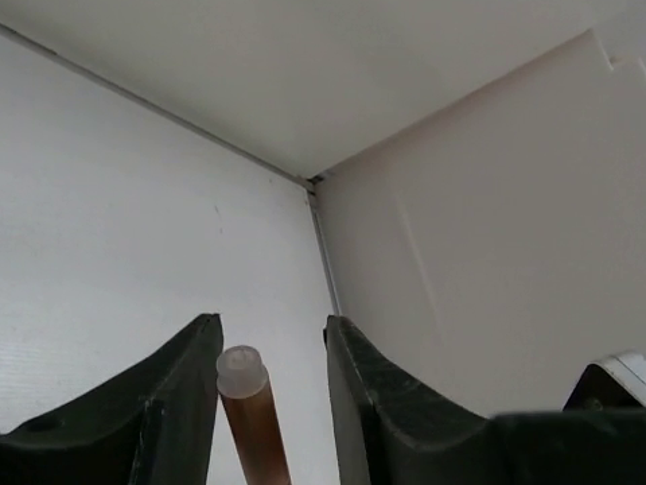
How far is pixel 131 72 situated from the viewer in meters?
0.65

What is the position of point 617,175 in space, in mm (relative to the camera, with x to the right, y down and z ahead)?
(408, -92, 755)

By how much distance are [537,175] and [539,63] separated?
6.94 inches

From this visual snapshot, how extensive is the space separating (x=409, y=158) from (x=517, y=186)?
7.78 inches

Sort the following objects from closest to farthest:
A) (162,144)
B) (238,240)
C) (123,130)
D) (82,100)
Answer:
(82,100)
(123,130)
(162,144)
(238,240)

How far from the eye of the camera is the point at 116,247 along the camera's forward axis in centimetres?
55.0

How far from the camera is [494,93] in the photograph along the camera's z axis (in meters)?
0.87

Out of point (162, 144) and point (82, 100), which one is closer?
point (82, 100)

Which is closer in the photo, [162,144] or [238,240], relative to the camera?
[162,144]

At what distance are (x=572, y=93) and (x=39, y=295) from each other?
0.76 metres

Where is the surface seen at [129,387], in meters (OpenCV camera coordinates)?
(-0.034, 0.025, 0.089)

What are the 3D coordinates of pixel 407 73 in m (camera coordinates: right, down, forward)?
(0.120, -0.242, 0.775)

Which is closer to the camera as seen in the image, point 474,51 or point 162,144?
point 162,144

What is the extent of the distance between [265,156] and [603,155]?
0.51 m

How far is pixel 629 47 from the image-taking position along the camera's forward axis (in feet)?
2.77

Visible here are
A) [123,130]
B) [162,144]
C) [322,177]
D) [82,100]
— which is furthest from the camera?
[322,177]

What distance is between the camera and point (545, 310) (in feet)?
2.55

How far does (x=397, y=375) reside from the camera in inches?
3.85

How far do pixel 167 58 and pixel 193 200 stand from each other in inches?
6.95

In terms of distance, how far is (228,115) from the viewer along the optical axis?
77.0 cm

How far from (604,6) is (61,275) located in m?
0.76

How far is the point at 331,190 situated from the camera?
103.5cm

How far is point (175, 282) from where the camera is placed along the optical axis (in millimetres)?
606
